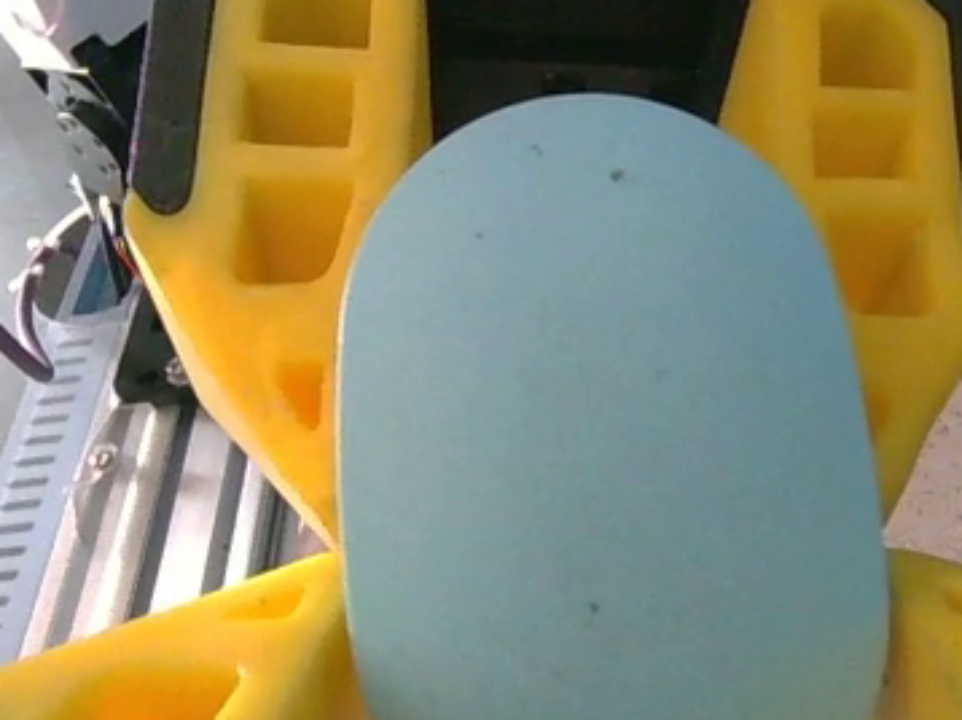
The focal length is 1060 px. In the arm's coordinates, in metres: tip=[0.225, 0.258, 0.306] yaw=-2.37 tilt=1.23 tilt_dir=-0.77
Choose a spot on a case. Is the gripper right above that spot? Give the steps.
Case: pixel (608, 447)
Going straight down, the gripper lands at: (621, 605)
Gap right in the image: about 0.001 m
Gap up in the image: about 0.002 m
Image right, in the arm's axes = (cos(yaw), sin(yaw)) = (cos(-2.37), sin(-2.37)) = (-0.717, -0.697)
Image up, in the arm's axes = (-sin(yaw), cos(yaw)) = (0.697, -0.717)
Move = gap right * image right + gap up * image up = 0.001 * (-0.717, -0.697) + 0.002 * (0.697, -0.717) = (0.001, -0.002) m
Target = tip + move = (0.225, 0.258) + (0.001, -0.002) = (0.226, 0.256) m
Length of the move = sqrt(0.001^2 + (-0.002)^2) = 0.002 m
Lined up (within 0.02 m)? 0.002 < 0.02, so yes
